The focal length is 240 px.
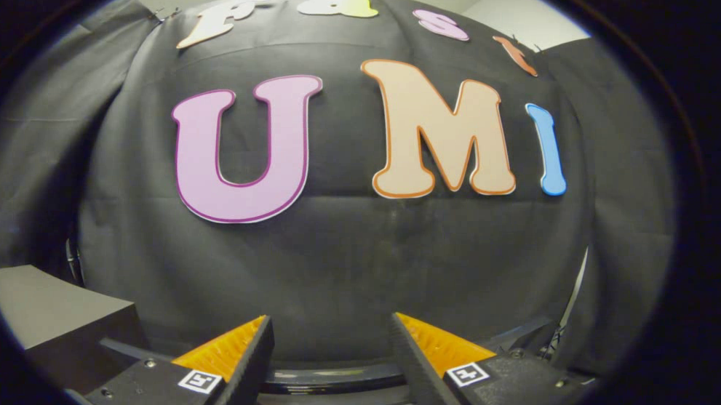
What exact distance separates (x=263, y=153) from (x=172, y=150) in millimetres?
204

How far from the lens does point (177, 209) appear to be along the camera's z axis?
346 mm

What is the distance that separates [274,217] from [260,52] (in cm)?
40.2

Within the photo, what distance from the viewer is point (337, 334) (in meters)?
0.375

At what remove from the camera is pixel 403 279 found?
398 mm

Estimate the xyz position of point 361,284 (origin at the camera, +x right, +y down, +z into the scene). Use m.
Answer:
(0.005, 0.161, 0.386)

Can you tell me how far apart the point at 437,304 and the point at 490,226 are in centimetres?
20.6

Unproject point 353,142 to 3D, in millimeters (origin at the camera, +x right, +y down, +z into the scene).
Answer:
(-10, -115, 385)

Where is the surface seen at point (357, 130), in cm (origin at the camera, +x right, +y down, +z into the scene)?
(-0.2, -14.0, 38.6)

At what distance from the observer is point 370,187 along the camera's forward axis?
38.9 centimetres

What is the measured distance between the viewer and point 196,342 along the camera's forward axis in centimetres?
32.6

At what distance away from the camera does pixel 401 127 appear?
385 mm

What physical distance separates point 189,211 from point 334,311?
0.337m

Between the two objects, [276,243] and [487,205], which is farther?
[487,205]

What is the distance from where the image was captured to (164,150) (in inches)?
13.61

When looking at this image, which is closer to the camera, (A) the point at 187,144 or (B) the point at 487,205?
(A) the point at 187,144

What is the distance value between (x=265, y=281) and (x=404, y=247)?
0.823ft

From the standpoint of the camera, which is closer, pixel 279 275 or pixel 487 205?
pixel 279 275

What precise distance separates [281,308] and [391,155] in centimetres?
35.7

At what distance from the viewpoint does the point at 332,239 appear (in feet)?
1.249

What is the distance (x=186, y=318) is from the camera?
32.9 cm
